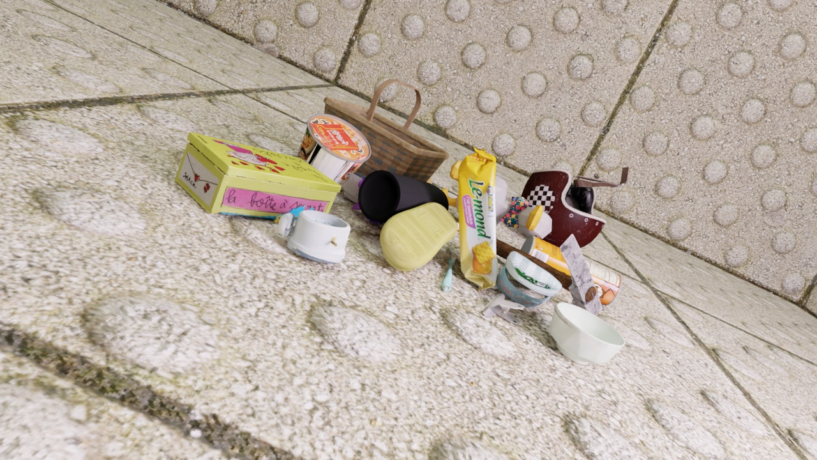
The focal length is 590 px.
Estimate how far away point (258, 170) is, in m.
0.86
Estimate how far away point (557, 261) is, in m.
1.24
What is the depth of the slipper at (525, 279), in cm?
105.1
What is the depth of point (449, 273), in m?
1.00
